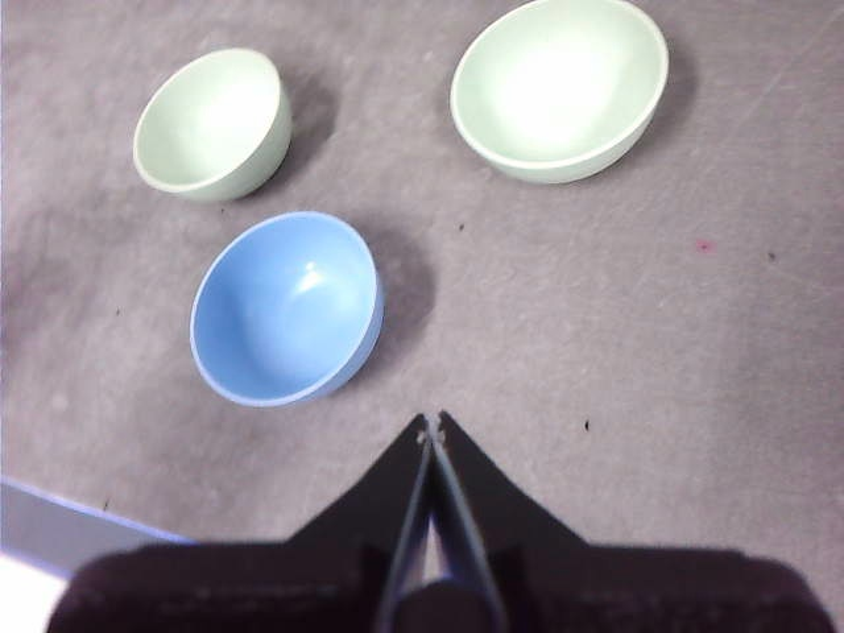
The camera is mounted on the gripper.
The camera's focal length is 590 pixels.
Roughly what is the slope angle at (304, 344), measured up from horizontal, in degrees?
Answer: 3
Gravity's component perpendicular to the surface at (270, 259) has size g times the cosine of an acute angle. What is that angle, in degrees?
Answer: 65
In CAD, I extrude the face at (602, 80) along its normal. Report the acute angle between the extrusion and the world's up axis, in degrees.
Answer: 36
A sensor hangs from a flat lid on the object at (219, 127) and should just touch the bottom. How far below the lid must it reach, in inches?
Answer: 1.9
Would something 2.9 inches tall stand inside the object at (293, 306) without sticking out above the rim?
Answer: Nope
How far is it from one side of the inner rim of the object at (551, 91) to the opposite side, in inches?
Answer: 5.0
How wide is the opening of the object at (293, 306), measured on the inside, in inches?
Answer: 5.1
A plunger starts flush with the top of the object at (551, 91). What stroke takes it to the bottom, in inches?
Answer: 2.1
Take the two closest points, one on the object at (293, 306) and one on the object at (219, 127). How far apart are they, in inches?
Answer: 2.2
